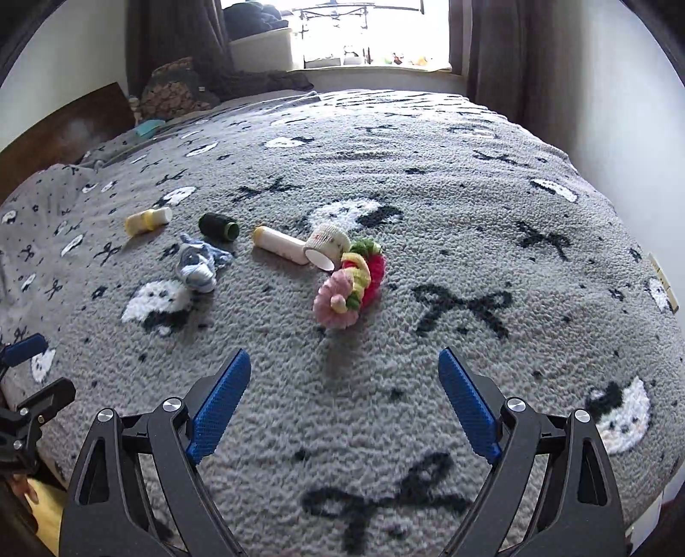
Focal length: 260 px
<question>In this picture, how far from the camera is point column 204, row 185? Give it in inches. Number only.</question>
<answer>14.6</answer>
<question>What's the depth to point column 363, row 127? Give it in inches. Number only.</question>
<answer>18.6</answer>
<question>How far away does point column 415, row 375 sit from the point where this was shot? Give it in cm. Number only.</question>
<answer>14.8</answer>
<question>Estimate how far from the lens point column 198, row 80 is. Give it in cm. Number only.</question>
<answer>106.7</answer>
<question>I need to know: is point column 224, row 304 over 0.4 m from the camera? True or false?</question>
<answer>False.</answer>
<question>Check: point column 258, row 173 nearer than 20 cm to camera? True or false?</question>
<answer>False.</answer>
